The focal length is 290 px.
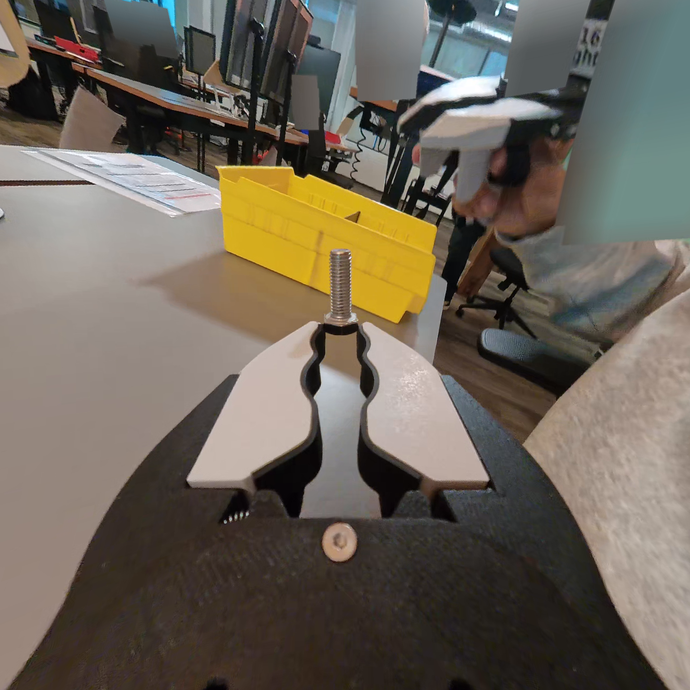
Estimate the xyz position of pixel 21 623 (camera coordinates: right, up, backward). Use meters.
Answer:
(-0.124, -0.106, -0.111)

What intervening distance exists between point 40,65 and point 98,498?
5209mm

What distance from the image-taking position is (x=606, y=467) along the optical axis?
187mm

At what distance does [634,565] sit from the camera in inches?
6.10

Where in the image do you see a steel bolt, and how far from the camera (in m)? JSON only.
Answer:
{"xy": [340, 286], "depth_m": 0.122}

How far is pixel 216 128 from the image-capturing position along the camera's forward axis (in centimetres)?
213.3

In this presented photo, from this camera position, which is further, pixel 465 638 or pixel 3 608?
pixel 3 608

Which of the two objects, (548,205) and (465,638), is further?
(548,205)

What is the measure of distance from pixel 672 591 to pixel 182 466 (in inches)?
9.07

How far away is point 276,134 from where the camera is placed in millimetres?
2699

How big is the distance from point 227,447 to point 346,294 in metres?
0.077

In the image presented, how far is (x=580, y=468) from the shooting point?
198mm

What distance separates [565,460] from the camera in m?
0.208

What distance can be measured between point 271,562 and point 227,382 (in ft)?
0.184

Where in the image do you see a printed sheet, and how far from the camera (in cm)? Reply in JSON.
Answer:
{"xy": [130, 178], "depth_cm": 52.7}

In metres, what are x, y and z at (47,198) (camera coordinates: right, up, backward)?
(-0.387, 0.190, -0.376)

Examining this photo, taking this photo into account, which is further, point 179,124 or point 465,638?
point 179,124

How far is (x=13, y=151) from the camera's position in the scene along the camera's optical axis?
0.463m

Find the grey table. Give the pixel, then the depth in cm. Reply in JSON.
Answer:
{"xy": [93, 317], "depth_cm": 24.2}

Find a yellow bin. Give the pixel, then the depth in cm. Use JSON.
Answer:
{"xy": [324, 239], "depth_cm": 35.2}

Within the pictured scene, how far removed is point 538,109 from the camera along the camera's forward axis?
0.645ft
